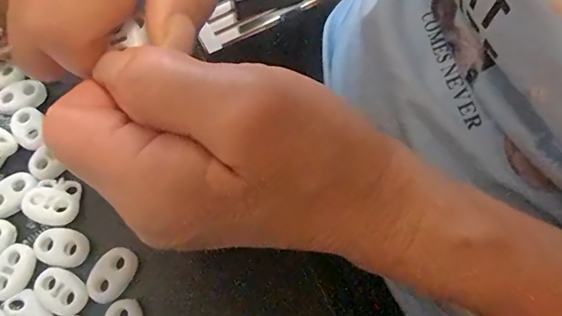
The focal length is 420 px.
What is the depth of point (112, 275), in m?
0.17
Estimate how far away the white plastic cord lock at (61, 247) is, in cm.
17.7
